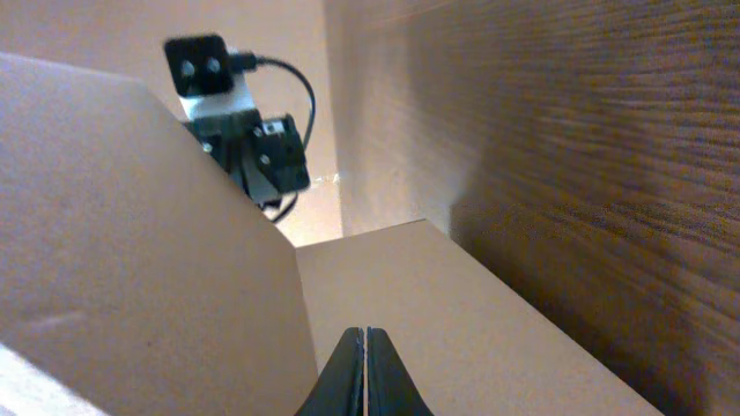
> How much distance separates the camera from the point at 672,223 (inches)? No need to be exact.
4 inches from the camera.
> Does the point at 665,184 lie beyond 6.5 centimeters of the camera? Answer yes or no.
yes
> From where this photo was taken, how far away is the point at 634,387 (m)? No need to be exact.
0.13 meters.
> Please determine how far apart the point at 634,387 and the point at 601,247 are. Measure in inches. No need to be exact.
Estimated: 2 inches.
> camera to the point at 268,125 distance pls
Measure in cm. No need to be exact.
Approximately 31 centimeters.
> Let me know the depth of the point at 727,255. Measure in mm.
The point at 727,255 sits about 96 millimeters away.
